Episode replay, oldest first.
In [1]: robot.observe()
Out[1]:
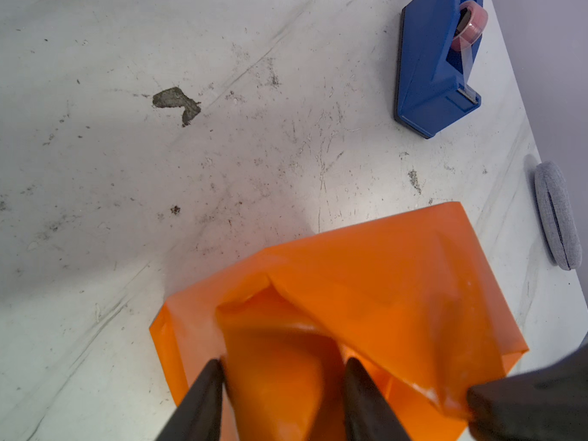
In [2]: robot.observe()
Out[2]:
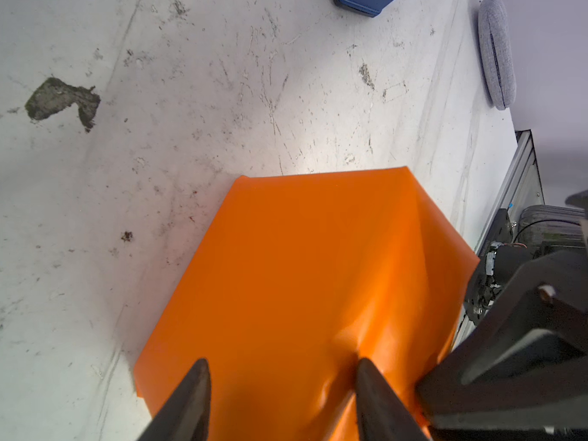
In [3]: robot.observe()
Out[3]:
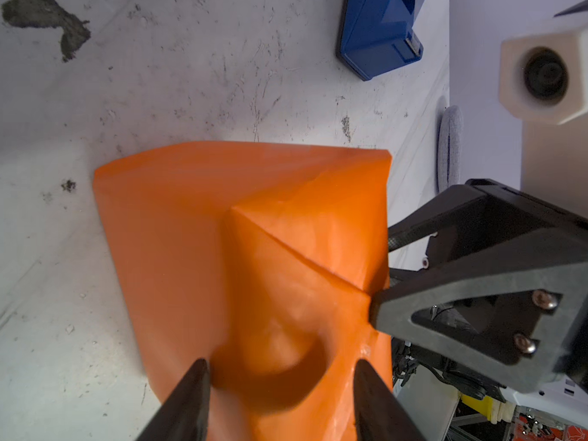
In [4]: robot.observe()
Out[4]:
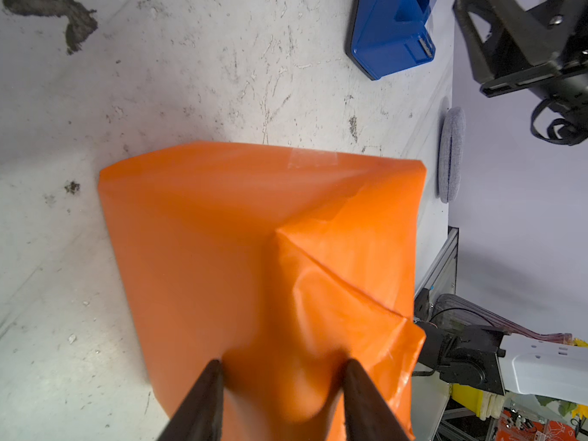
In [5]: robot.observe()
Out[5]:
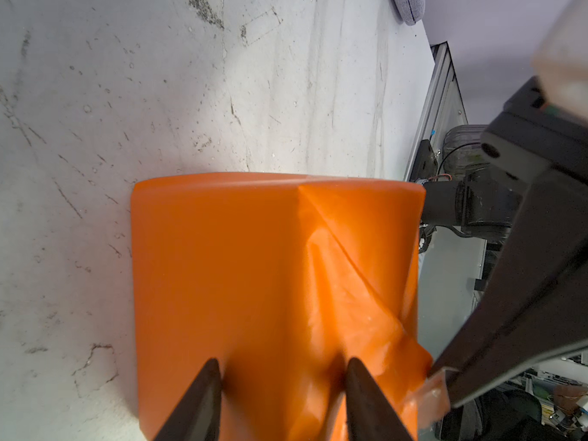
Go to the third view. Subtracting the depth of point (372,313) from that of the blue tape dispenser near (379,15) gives 14 cm.
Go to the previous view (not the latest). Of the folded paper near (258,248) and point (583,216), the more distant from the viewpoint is point (583,216).
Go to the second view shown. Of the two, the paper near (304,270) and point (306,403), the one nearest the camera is point (306,403).
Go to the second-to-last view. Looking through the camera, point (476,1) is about 27 cm away.
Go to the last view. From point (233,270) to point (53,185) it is 11 cm.
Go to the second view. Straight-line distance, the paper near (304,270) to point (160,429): 6 cm.
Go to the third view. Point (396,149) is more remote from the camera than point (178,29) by 24 cm.
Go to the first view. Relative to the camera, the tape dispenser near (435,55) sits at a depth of 30 cm.
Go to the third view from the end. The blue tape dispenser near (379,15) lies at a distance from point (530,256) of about 24 cm.
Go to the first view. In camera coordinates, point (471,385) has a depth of 9 cm.
